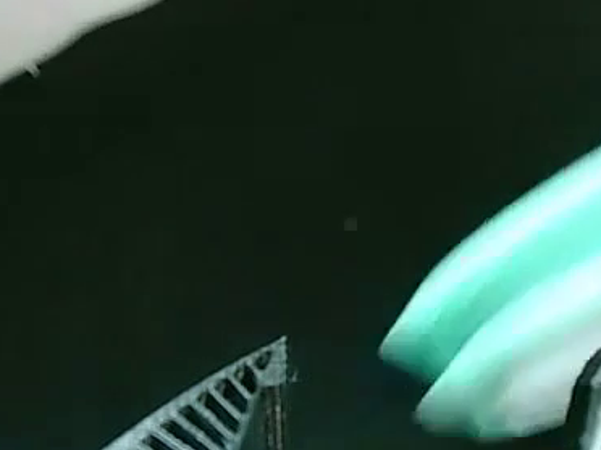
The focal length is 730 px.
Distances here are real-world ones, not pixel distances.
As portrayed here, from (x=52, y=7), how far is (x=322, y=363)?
277 mm

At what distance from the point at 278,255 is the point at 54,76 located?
20.3 centimetres

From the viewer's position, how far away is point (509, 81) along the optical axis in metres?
0.359

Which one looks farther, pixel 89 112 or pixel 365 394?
pixel 89 112

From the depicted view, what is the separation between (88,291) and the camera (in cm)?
39.6

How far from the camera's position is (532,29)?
1.200ft

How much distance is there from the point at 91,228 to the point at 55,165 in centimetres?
5.3

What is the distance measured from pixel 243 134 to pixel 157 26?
10.2 centimetres

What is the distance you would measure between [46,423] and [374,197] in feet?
0.649

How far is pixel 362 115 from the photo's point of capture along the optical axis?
38.1 centimetres

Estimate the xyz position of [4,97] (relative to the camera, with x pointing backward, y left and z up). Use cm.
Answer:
(-47.6, 18.3, 7.9)

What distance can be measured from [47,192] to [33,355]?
0.096 m

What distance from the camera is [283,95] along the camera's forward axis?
40.3cm

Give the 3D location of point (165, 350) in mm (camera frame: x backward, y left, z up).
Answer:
(-364, 66, -62)

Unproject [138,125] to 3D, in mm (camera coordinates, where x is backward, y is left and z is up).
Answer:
(-429, 92, 57)

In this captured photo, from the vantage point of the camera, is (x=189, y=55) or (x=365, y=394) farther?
(x=189, y=55)

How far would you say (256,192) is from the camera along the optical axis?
385 millimetres

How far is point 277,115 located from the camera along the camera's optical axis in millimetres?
399

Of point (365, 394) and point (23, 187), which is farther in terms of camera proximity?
point (23, 187)

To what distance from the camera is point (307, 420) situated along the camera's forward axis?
325 millimetres

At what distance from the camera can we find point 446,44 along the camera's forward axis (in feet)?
1.246
